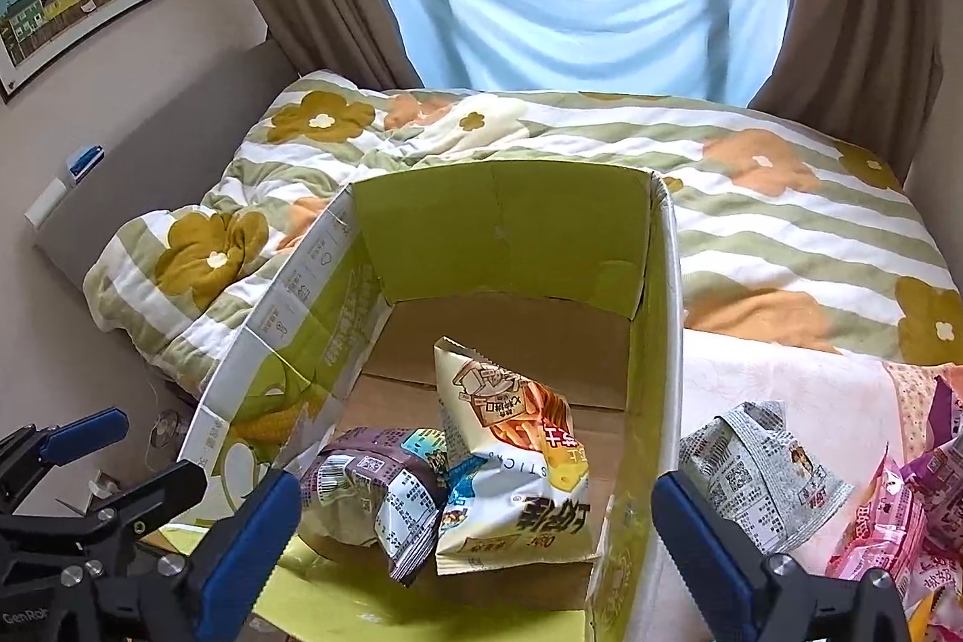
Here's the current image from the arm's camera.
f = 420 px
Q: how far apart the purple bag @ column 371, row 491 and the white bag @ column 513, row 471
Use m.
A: I'd say 0.080 m.
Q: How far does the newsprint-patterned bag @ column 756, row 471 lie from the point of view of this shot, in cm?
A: That's 18.4 cm.
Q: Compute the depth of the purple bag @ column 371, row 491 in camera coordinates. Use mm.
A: I'd estimate 211 mm.
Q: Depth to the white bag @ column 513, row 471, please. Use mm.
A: Around 186 mm.
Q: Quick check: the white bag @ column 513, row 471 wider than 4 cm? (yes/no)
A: Yes.
